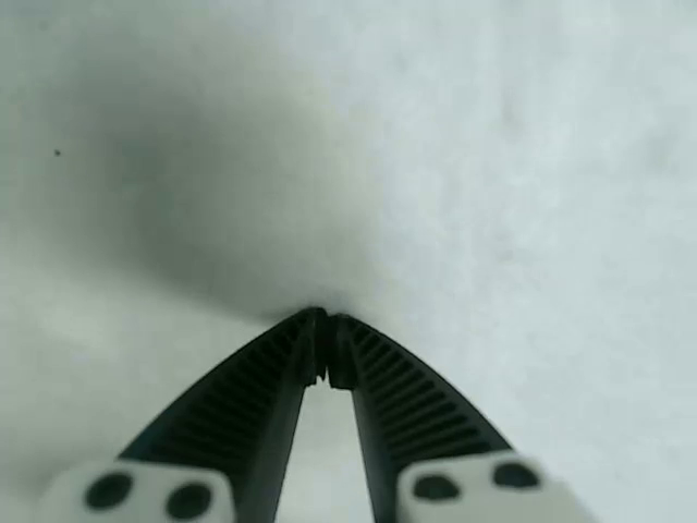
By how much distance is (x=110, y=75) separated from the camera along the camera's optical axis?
0.11 meters

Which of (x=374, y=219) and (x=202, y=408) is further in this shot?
(x=374, y=219)

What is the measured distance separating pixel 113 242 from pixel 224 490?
7.9 centimetres

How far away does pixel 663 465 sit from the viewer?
0.618 feet

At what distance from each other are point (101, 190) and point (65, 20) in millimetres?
38

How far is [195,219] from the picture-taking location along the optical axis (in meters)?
0.13

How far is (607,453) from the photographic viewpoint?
0.604 feet

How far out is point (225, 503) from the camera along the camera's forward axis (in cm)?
7.1

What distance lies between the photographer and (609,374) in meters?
0.16

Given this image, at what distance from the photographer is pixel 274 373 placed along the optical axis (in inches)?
4.06

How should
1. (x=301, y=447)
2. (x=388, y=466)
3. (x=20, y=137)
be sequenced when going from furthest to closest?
(x=301, y=447) → (x=20, y=137) → (x=388, y=466)

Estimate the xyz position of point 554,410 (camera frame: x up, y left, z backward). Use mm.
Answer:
(-53, -73, -171)

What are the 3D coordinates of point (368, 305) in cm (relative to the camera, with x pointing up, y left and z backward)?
(-1.5, -0.7, -14.4)

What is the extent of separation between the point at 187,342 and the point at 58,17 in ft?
0.29

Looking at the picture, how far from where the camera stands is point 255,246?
0.13m

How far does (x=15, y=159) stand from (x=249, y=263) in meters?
0.06

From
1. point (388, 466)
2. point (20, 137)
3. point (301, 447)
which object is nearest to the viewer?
point (388, 466)

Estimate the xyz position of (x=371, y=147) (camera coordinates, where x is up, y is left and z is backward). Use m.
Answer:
(0.026, -0.007, -0.118)

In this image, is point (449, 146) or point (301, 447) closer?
point (449, 146)

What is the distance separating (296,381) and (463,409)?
3.7 cm

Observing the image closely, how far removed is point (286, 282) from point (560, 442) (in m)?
0.12

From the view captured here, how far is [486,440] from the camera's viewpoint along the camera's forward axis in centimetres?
8.8

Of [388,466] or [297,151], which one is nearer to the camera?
[388,466]
